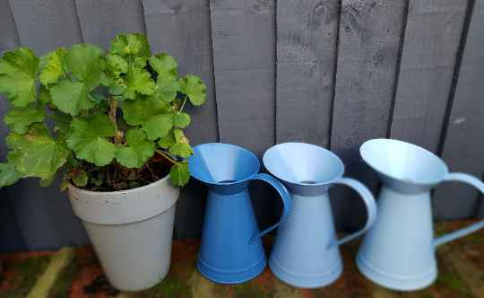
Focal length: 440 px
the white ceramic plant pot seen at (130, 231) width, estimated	15 cm
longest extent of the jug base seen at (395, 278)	10 cm
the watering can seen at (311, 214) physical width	14 cm
